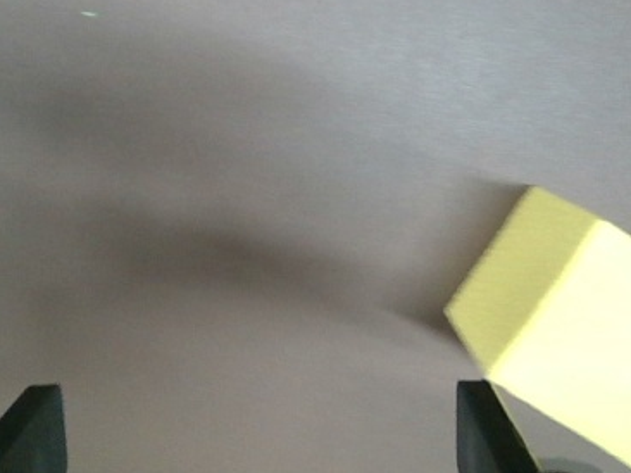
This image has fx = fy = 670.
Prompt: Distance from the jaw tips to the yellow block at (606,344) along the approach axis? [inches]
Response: 1.4 in along the approach axis.

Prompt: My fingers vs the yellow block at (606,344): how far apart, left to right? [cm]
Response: Approximately 10.2 cm to the right.

